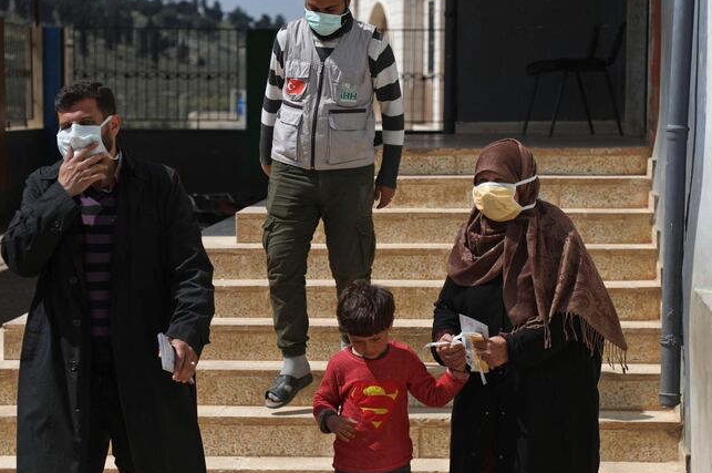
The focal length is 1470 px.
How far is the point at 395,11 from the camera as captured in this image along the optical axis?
30.0m

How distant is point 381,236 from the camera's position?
8.15 metres

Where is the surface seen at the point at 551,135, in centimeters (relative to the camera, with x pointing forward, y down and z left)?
(1241, -85, -165)

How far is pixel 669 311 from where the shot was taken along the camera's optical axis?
650 centimetres

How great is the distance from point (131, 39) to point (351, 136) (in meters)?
13.5

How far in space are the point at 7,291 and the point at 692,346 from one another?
7727 mm

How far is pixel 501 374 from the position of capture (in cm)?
447

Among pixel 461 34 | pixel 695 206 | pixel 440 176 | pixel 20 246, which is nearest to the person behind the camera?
pixel 20 246

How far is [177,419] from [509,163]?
4.16ft

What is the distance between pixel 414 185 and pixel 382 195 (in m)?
2.01

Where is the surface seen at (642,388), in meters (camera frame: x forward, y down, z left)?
(6.70, 0.69, -1.30)

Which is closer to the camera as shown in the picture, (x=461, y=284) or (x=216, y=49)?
(x=461, y=284)

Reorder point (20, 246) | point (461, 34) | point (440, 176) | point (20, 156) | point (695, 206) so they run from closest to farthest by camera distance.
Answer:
point (20, 246)
point (695, 206)
point (440, 176)
point (461, 34)
point (20, 156)

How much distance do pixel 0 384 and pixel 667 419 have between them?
3.02m

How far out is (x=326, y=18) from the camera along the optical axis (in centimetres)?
625

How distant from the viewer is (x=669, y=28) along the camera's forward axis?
23.3 ft

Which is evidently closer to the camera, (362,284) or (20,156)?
(362,284)

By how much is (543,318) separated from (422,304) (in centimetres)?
310

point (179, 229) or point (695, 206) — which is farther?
point (695, 206)

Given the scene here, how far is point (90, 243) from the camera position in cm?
438

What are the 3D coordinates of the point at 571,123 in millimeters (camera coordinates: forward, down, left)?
(13907, -1065, -2037)

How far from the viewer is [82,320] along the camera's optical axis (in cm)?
432

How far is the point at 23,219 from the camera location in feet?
14.1
